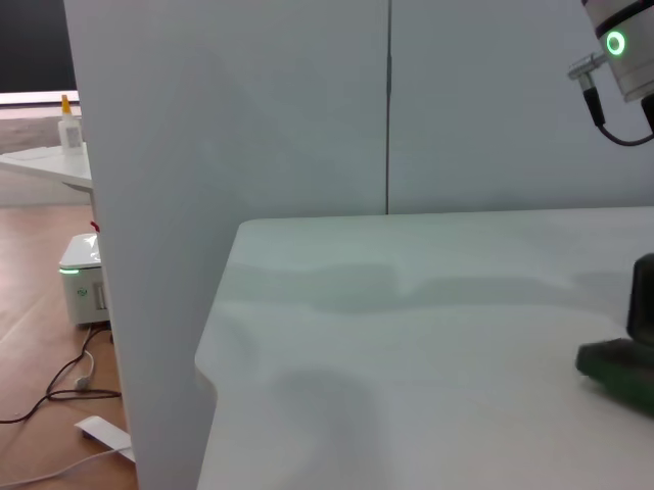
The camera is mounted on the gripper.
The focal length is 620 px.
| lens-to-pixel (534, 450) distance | 0.383 meters |
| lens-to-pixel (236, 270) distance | 0.646 meters |
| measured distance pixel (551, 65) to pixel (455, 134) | 0.149 meters |
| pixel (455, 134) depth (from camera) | 0.830 meters |
